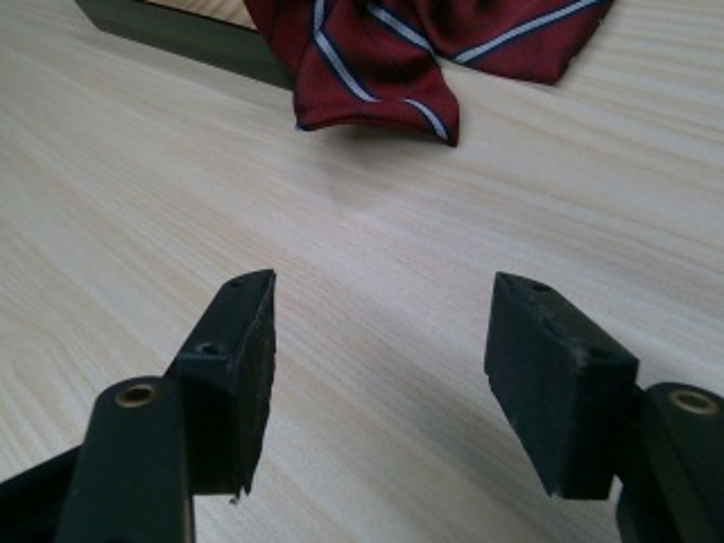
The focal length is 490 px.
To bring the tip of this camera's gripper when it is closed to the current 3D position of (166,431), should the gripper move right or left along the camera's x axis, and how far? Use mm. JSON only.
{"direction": "left", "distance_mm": 26}

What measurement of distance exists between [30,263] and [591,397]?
0.229 metres

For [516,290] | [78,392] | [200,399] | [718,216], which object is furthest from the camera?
[78,392]

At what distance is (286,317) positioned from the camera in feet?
0.547

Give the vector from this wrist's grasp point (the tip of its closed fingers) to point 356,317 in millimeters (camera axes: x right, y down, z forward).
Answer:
(-4, 9, 48)

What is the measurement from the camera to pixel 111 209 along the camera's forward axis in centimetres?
21.4

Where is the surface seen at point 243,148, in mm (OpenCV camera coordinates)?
(-52, -54, 211)

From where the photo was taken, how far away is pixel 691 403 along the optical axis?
0.068m

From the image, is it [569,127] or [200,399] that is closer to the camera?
[200,399]

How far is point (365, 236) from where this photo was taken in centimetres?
17.5

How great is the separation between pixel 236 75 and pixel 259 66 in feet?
0.068

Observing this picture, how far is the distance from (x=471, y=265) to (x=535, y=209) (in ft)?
0.094

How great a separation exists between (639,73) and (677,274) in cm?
8.1

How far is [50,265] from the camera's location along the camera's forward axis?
20.7 centimetres

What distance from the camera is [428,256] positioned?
0.542 feet

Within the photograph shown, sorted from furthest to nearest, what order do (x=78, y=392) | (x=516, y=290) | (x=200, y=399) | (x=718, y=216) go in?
(x=78, y=392) → (x=718, y=216) → (x=516, y=290) → (x=200, y=399)

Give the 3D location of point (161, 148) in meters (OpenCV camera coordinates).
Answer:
(-0.094, -0.058, 0.225)

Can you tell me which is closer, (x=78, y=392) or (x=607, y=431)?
(x=607, y=431)

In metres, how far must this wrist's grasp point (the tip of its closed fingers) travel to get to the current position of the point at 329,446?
0.055

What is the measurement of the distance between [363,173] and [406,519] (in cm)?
11.9

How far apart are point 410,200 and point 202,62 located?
0.148 meters

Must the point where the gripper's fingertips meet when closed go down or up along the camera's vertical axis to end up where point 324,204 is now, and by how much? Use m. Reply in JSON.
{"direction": "up", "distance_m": 0.032}

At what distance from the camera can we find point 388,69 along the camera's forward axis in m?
0.191

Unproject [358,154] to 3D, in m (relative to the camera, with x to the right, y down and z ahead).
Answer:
(-0.002, -0.046, 0.193)

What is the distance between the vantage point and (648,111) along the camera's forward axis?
172 mm

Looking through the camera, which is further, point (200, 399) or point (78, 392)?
point (78, 392)

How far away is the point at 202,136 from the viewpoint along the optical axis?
8.74 inches
